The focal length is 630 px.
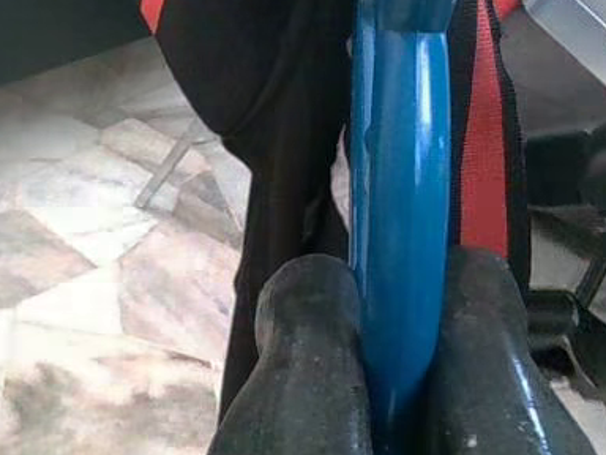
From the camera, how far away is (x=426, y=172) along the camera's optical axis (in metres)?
0.069

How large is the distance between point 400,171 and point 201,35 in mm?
125

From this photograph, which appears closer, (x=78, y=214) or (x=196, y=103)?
(x=196, y=103)

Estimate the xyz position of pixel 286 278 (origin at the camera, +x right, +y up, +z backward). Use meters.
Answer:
(-0.002, -0.007, -0.084)

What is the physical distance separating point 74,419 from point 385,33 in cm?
94.9

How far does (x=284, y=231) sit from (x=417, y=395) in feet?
0.360

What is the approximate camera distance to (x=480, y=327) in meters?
0.073

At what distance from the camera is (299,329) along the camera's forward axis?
7.2cm

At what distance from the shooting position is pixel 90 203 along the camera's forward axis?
50.23 inches

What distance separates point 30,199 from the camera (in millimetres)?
1269

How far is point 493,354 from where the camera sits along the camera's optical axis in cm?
6.8

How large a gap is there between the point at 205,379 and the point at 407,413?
0.942 meters

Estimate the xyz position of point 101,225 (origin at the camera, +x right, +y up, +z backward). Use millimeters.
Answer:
(-383, 2, -1229)

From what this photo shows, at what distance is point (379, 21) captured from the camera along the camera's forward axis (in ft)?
0.239

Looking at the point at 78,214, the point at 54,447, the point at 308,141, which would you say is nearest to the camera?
the point at 308,141

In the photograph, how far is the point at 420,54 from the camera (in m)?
0.070

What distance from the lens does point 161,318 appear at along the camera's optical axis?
1062 mm

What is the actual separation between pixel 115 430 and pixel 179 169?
0.635m

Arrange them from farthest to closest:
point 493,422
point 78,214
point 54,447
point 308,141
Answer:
point 78,214 > point 54,447 > point 308,141 > point 493,422

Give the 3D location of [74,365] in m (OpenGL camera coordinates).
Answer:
(-0.349, -0.213, -0.977)

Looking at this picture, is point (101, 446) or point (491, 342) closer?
point (491, 342)

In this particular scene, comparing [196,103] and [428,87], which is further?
[196,103]

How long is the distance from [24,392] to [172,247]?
0.373 meters
